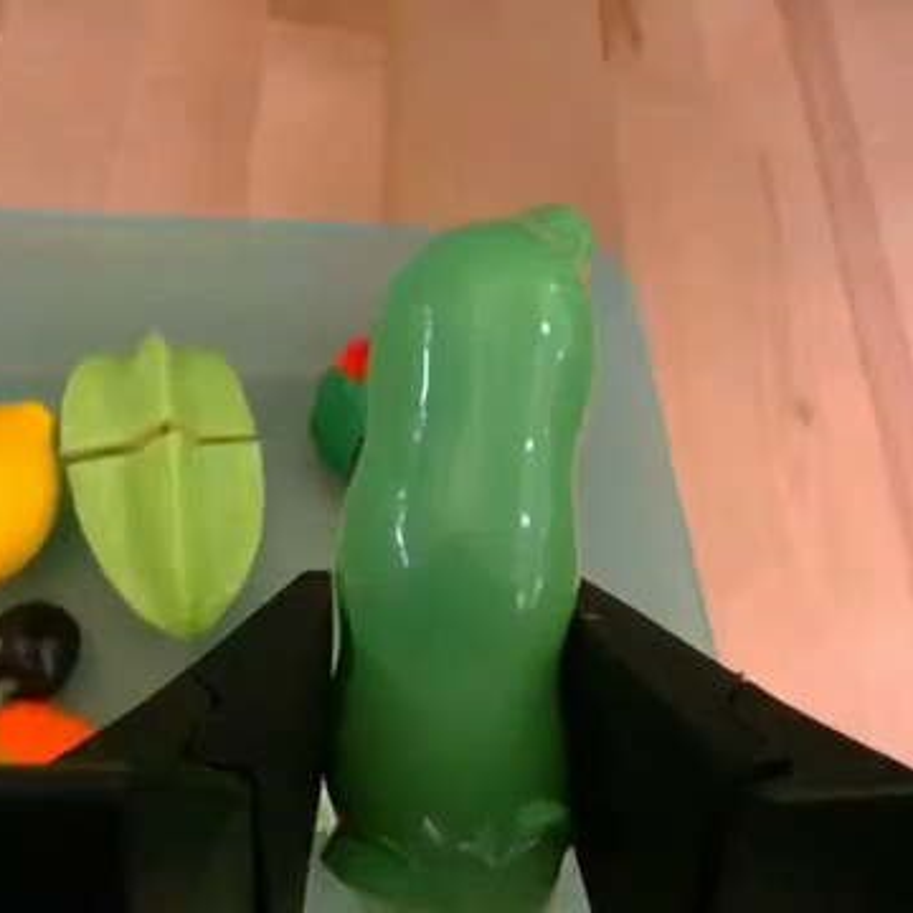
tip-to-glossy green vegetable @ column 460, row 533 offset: right 0.00 m, up 0.02 m, back 0.02 m
